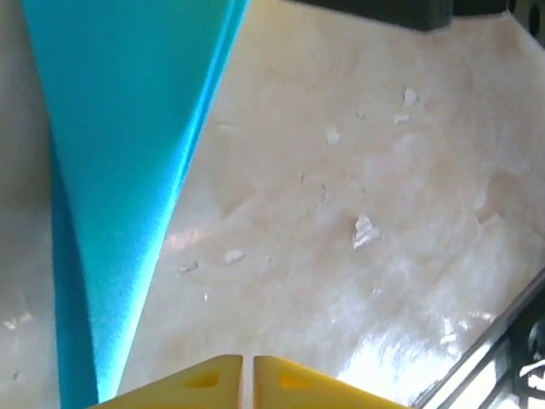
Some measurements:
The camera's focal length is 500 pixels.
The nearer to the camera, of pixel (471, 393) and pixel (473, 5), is pixel (473, 5).
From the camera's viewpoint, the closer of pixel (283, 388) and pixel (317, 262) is pixel (283, 388).
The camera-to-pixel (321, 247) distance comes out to 17.9 centimetres.
